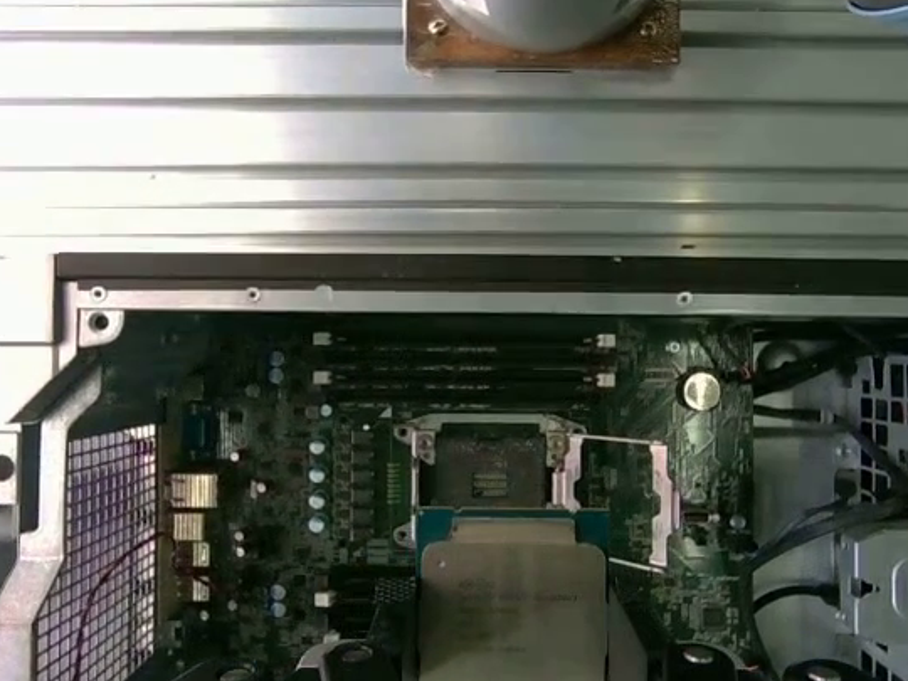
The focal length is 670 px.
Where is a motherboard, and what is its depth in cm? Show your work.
Pixel: (325, 427)
Opposite edges: (168, 494), (750, 494)
Apparent size = 750 - 168 = 582 px
Physical size ≈ 30.2 cm
Depth = focal length * physical size / apparent size = 670 * 30.2 / 582 = 34.8 cm
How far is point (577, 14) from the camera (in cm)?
34.4
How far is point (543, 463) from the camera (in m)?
0.356
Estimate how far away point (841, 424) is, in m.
0.372
